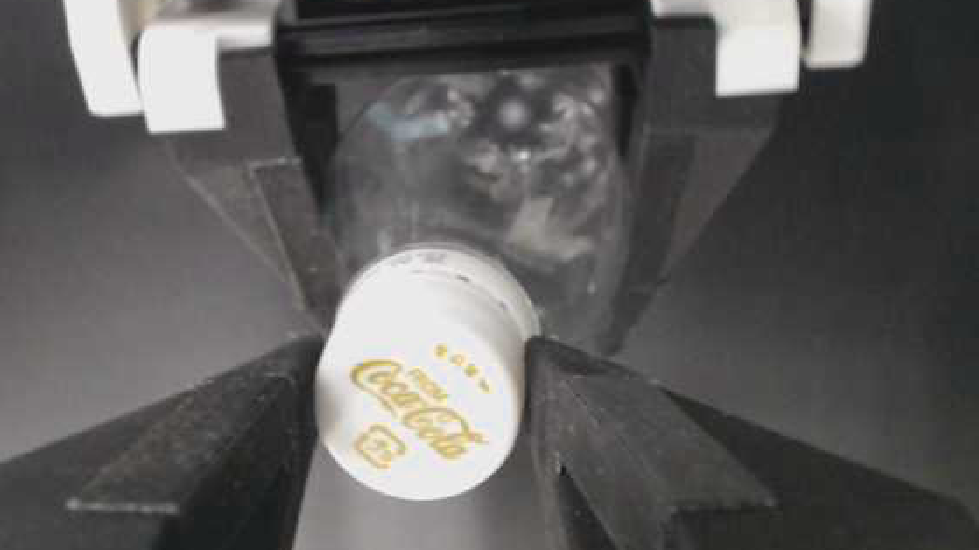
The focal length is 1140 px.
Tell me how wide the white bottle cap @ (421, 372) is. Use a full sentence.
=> The estimated width of the white bottle cap @ (421, 372) is 2.8 cm.
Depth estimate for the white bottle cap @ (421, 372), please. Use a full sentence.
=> The white bottle cap @ (421, 372) has a depth from the camera of 15.6 cm.
